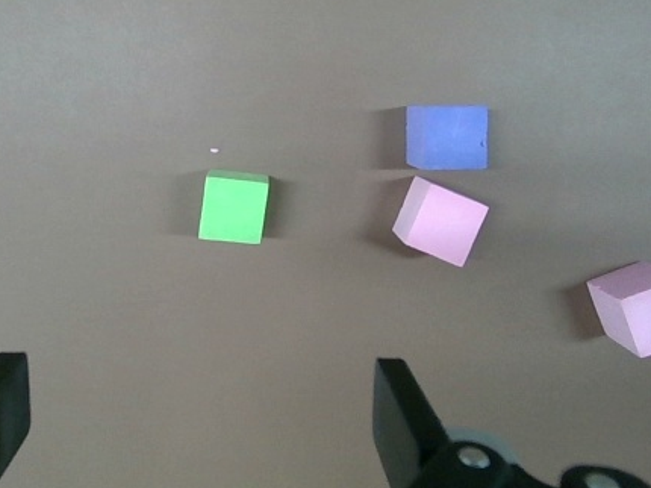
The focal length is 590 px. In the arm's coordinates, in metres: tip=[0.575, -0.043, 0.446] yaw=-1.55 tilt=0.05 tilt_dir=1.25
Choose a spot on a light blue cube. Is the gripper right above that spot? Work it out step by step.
Light blue cube: at (444, 135)
Going straight down, the gripper lands at: (248, 202)
Offset right in the image ≈ 0.181 m
Offset up in the image ≈ 0.059 m
Image right, in the arm's axes = (cos(yaw), sin(yaw)) = (cos(-1.55), sin(-1.55)) = (0.021, -1.000)
Image up, in the arm's axes = (-sin(yaw), cos(yaw)) = (1.000, 0.021)
Move = offset right · image right + offset up · image up = 0.181 · (0.021, -1.000) + 0.059 · (1.000, 0.021) = (0.063, -0.180) m
New position = tip + move = (0.575, -0.043) + (0.063, -0.180) = (0.638, -0.223) m
Distance to move = √(0.063² + (-0.180)²) = 0.191 m
Lined up (within 0.02 m)? 0.191 ≥ 0.02, so no
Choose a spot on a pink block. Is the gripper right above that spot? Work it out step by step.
Pink block: at (438, 223)
Going straight down, the gripper lands at: (248, 202)
Offset right in the image ≈ 0.177 m
Offset up in the image ≈ -0.023 m
Image right, in the arm's axes = (cos(yaw), sin(yaw)) = (cos(-1.55), sin(-1.55)) = (0.021, -1.000)
Image up, in the arm's axes = (-sin(yaw), cos(yaw)) = (1.000, 0.021)
Move = offset right · image right + offset up · image up = 0.177 · (0.021, -1.000) + (-0.023) · (1.000, 0.021) = (-0.019, -0.177) m
New position = tip + move = (0.575, -0.043) + (-0.019, -0.177) = (0.556, -0.220) m
Distance to move = √((-0.019)² + (-0.177)²) = 0.178 m
Lined up (within 0.02 m)? 0.178 ≥ 0.02, so no
